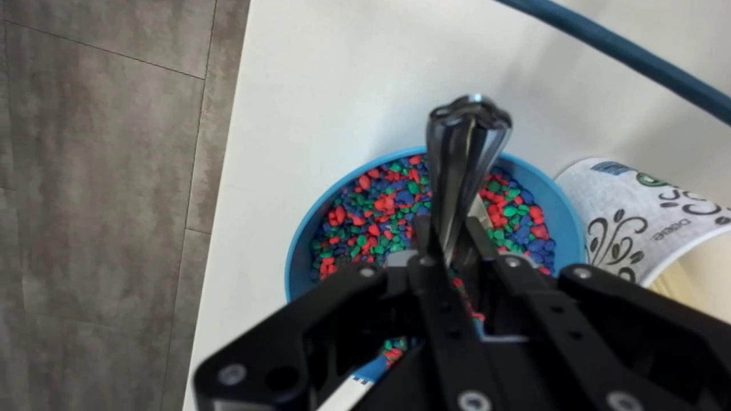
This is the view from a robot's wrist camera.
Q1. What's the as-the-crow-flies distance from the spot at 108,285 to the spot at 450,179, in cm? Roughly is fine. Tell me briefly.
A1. Estimated: 153 centimetres.

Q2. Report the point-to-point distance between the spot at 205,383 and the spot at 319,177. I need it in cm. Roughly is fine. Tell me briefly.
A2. ~21 centimetres

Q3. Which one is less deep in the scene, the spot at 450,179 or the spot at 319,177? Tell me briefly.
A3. That's the spot at 450,179.

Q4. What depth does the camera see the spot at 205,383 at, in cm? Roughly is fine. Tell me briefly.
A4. 8 centimetres or so.

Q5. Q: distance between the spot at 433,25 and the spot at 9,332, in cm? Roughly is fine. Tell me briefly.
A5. About 184 centimetres apart.

